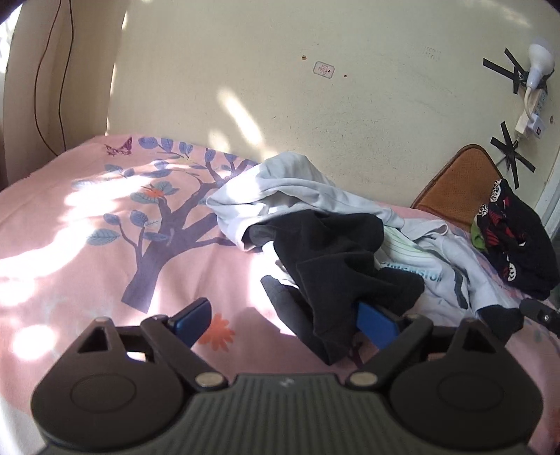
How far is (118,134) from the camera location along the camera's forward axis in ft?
1.337

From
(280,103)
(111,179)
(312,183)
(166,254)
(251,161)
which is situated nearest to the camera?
(166,254)

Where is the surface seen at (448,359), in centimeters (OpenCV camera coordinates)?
(4.7, 3.5, 5.9)

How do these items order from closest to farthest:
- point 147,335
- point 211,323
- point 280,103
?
point 147,335 < point 211,323 < point 280,103

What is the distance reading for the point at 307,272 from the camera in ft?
0.510

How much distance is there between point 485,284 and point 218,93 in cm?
48.4

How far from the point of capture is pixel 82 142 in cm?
39.2

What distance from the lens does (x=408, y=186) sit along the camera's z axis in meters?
0.498

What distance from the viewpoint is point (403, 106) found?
1.336 feet

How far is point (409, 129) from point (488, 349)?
1.565 feet

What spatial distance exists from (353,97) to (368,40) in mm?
117

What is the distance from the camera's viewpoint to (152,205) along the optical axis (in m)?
0.267

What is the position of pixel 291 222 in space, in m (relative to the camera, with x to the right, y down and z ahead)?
(0.004, -0.013, 0.199)

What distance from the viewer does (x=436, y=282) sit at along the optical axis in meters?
0.202

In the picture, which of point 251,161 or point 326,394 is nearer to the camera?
point 326,394

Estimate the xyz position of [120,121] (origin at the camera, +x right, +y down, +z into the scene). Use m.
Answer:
(-0.320, -0.229, 0.394)

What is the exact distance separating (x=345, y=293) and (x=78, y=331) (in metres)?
0.171

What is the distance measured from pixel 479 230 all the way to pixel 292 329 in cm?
50.3

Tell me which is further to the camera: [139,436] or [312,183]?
[312,183]

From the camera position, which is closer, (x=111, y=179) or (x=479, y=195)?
(x=111, y=179)

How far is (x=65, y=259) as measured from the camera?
161 millimetres

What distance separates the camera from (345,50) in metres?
0.353

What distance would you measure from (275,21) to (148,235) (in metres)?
0.388
